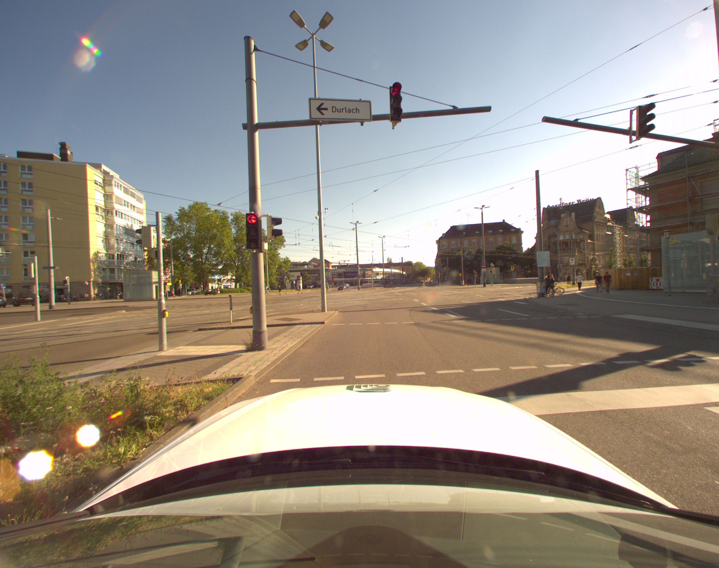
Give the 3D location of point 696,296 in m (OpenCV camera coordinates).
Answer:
(19.65, 0.82, 15.90)

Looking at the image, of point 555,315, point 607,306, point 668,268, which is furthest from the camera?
point 668,268

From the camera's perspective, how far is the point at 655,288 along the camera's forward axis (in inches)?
929

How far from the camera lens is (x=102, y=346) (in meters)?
7.69

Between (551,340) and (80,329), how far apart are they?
1715 cm

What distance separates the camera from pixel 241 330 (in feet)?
30.8

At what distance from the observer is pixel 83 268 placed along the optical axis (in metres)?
44.9

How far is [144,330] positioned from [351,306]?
35.7ft

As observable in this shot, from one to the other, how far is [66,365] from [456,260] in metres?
80.5

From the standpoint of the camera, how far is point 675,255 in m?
19.5

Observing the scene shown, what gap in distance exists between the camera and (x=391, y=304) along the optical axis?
18.5 m

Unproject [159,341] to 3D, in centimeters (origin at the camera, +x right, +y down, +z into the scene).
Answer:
(-631, 179, 828)

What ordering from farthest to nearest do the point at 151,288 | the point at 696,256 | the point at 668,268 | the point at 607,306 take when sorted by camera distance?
the point at 151,288 > the point at 668,268 > the point at 696,256 > the point at 607,306

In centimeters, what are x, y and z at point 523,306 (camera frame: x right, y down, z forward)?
(965, 144, 1636)

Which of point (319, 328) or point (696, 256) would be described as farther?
point (696, 256)

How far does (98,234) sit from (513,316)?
6528 cm

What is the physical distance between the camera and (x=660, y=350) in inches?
229

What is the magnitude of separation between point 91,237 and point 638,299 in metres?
70.2

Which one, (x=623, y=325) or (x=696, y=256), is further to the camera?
(x=696, y=256)

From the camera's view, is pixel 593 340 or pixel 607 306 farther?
pixel 607 306

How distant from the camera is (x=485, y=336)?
7.62 meters

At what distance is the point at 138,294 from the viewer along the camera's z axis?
37.8 m

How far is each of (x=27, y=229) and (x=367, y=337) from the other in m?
65.5
